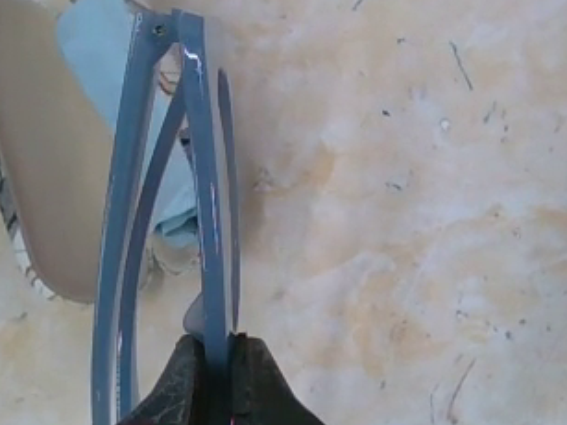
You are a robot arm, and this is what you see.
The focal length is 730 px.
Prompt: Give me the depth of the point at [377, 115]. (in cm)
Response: Roughly 32.6cm.

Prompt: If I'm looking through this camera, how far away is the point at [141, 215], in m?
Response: It's 0.138m away.

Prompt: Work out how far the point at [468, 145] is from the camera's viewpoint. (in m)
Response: Depth: 0.317m.

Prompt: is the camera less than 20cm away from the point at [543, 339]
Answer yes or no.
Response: No.

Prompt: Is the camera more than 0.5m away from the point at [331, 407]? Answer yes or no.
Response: No.

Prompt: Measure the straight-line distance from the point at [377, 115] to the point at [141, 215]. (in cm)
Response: About 20.6cm, straight-line.

